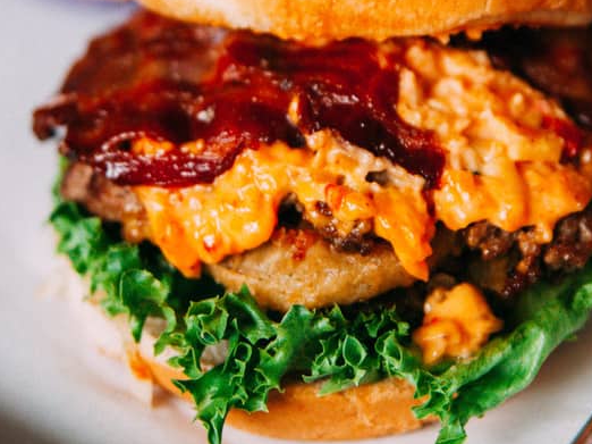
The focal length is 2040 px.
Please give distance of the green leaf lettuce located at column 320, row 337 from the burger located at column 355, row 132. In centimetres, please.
4.0 cm.
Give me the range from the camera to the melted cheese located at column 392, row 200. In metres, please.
0.388 m.
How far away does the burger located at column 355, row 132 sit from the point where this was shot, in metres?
0.395 m.
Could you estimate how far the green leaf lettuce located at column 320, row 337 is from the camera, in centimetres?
39.2 cm.
